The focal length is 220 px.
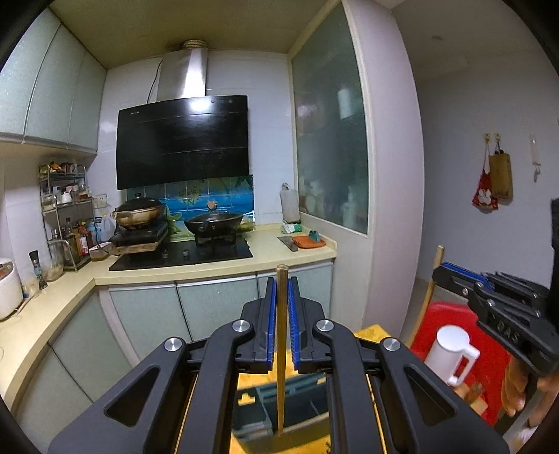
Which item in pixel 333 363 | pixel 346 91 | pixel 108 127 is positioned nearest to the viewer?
pixel 333 363

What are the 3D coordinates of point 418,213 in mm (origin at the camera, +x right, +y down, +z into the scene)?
(611, -81, 800)

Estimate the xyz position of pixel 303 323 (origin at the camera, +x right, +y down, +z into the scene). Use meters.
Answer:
(0.010, 0.037, 0.083)

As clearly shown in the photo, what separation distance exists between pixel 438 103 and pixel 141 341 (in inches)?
114.07

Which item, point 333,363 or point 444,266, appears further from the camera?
point 444,266

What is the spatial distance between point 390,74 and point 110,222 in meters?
1.75

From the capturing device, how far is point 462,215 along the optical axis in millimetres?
1402

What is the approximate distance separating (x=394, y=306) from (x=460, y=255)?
124.7cm

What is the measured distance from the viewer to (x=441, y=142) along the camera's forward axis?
4.805ft

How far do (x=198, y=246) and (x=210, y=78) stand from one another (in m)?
1.13

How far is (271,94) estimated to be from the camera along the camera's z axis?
1.30 meters

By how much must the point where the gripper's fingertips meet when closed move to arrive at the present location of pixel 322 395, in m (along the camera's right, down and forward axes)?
(0.073, 0.234, 0.145)

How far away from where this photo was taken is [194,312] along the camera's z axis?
89.1 centimetres

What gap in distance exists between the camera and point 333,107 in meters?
0.89

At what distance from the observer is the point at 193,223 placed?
980 mm

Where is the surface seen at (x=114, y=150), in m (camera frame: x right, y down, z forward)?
(-1.109, -0.549, 1.062)

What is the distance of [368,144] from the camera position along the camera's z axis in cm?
69.4

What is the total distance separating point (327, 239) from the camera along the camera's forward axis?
3.508 feet

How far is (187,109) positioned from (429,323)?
5.355ft

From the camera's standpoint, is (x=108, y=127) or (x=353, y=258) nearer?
(x=353, y=258)

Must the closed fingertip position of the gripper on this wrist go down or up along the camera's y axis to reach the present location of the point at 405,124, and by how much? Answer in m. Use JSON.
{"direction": "up", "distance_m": 0.475}

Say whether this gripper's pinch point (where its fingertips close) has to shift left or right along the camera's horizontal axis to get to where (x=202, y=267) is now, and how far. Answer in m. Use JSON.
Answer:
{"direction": "left", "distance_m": 0.331}

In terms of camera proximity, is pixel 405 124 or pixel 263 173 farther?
pixel 263 173

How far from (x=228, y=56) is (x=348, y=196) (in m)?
1.31

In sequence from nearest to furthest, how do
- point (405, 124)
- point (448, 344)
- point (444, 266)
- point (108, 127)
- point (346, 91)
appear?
point (444, 266)
point (448, 344)
point (405, 124)
point (346, 91)
point (108, 127)

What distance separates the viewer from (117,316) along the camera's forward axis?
0.78 metres

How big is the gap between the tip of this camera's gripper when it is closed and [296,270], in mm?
877
